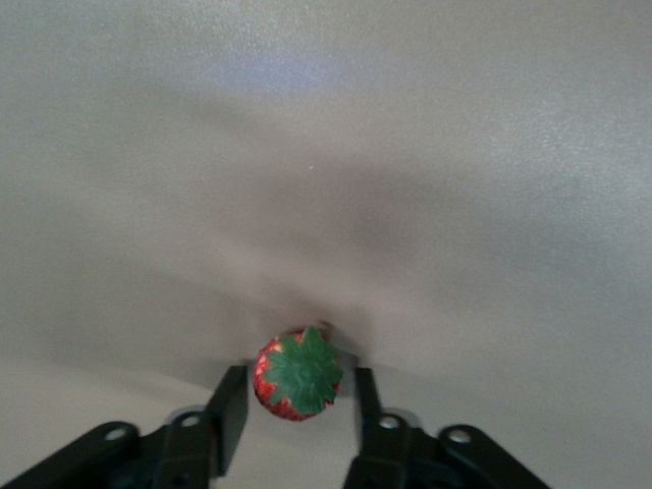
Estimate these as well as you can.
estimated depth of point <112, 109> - 0.13 m.
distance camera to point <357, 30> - 0.12 m.
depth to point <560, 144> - 0.13 m.
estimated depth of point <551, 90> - 0.12 m.
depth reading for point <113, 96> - 0.13 m.
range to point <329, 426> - 0.17 m.
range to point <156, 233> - 0.14 m.
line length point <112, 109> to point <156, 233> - 0.04 m.
